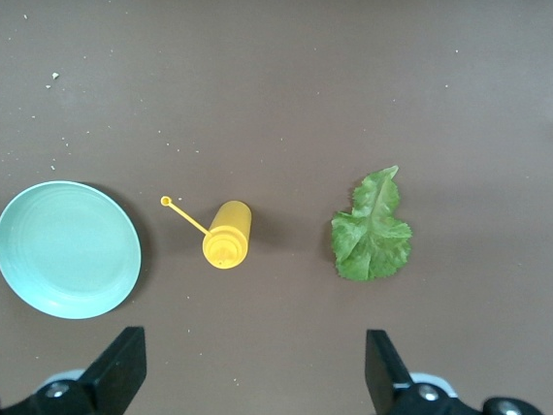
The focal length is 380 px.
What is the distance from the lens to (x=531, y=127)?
1.651 feet

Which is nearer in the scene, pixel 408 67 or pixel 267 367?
pixel 408 67

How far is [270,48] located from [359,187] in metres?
0.22

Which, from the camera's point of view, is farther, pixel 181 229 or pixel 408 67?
pixel 181 229

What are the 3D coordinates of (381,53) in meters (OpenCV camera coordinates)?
(0.138, -0.202, 0.486)

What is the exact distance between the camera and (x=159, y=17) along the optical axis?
47.9 centimetres

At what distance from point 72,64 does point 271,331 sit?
0.46 meters

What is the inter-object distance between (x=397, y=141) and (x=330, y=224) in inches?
5.80

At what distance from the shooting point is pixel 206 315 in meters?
0.56

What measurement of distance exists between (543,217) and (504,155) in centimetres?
11.3

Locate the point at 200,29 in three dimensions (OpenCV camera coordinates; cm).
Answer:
(-9.9, -23.1, 48.2)

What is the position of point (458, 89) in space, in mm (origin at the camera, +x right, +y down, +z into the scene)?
(245, -159, 494)

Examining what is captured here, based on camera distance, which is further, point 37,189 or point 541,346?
point 541,346

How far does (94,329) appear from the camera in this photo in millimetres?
570

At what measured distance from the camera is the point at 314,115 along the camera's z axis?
0.50 metres

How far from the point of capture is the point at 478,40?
1.579ft

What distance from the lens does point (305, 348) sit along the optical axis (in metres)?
0.57

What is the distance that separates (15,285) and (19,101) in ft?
0.84

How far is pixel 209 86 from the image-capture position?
19.53 inches

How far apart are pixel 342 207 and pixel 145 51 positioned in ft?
1.10

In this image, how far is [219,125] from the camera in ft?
1.66
